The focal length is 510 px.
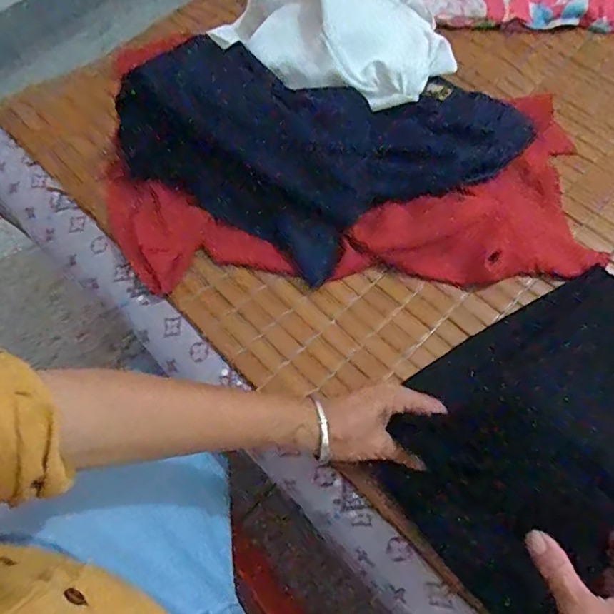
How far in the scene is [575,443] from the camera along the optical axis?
46.8cm

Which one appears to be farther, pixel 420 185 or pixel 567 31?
pixel 567 31

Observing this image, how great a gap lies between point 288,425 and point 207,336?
0.614 feet

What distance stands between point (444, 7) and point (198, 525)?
754 millimetres

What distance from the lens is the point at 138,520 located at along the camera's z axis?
419mm

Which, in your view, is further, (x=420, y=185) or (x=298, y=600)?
(x=420, y=185)

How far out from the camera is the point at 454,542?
17.45 inches

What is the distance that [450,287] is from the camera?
556 mm

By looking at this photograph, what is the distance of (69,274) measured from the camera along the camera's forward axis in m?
0.592

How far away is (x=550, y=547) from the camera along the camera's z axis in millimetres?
361

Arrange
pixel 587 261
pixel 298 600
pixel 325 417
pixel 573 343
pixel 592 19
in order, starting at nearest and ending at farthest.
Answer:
1. pixel 325 417
2. pixel 298 600
3. pixel 573 343
4. pixel 587 261
5. pixel 592 19

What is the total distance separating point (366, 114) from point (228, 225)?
0.206 meters

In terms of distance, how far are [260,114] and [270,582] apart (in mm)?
485

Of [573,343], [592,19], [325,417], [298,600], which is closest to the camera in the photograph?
[325,417]

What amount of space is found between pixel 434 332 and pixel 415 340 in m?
0.021

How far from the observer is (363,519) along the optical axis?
1.510ft

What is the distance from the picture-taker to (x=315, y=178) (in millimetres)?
584

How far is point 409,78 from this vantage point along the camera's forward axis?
0.584 meters

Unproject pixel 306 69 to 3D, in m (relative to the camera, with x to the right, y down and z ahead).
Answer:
(0.000, -0.267, 0.572)

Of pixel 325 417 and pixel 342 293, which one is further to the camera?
pixel 342 293

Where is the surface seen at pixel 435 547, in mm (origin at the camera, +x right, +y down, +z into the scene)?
(113, 210, 444)

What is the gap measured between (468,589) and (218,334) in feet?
1.079

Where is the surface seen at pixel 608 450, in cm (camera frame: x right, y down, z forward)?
(27.6, 13.1, 46.6)
